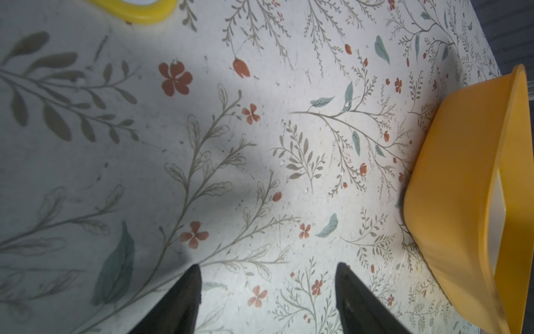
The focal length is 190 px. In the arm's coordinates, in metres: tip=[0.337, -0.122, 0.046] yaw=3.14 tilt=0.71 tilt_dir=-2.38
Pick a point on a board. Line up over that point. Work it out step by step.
Board: at (138, 14)
Where the gripper would land: (242, 251)
Gap right in the image ~ -0.054 m
Gap up in the image ~ 0.117 m
Image right, in the arm's axes = (cos(yaw), sin(yaw)) = (cos(3.14), sin(3.14)) = (-1.000, 0.002)
Image up, in the arm's axes = (-sin(yaw), cos(yaw)) = (-0.002, -1.000)
Move = gap right * image right + gap up * image up = -0.054 * (-1.000, 0.002) + 0.117 * (-0.002, -1.000) = (0.054, -0.117) m
New position = tip + move = (0.337, -0.122) + (0.054, -0.117) = (0.391, -0.239) m
Distance to move = sqrt(0.054**2 + (-0.117)**2) = 0.129 m
Lined up already (within 0.02 m)? 0.129 >= 0.02, so no
